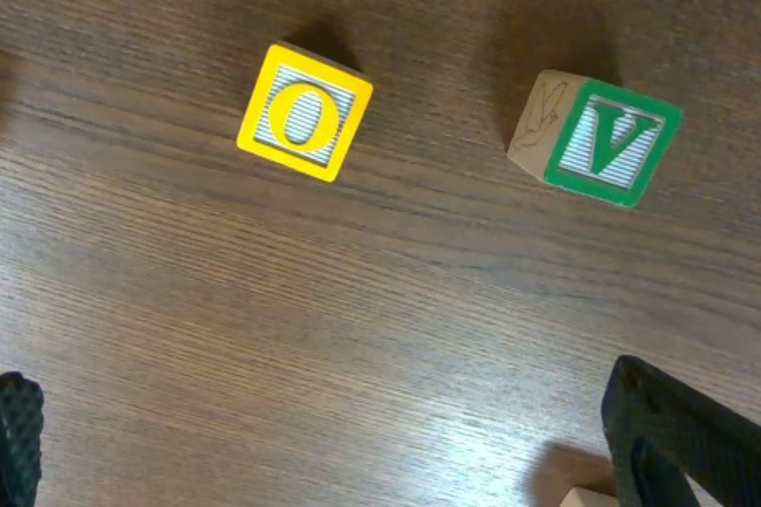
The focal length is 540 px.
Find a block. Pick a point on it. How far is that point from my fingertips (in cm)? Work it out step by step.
Where the fingertips would meet: at (299, 400), depth ≈ 9.5 cm
Block: at (594, 133), depth ≈ 14.8 cm
Ahead = object depth − fingertip depth = 14.8 − 9.5 = 5.3 cm
Right of the fingertips ≈ 8.1 cm
Down from the fingertips ≈ -5.5 cm
Straight-line distance = √(ahead² + right² + down²) = √(5.3² + 8.1² + (-5.5)²) = 11.1 cm
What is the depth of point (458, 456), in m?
0.222
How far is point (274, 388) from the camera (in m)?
0.214
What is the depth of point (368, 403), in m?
0.215
